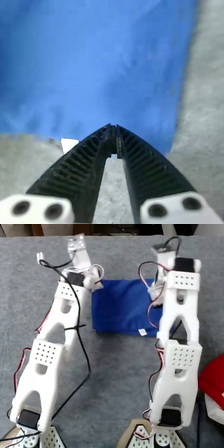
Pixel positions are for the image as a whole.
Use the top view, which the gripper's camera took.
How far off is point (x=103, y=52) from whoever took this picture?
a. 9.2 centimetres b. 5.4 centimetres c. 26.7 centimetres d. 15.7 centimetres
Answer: d
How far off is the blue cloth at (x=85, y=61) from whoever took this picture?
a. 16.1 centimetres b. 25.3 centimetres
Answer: a
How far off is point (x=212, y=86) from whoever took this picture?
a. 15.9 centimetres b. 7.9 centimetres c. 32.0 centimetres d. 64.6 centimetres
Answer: a
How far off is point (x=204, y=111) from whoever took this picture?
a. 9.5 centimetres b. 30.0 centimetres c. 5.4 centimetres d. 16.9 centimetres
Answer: d
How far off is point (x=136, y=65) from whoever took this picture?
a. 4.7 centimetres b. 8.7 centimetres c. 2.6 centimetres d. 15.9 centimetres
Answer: d
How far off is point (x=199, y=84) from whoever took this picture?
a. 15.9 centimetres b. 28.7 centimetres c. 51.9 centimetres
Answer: a
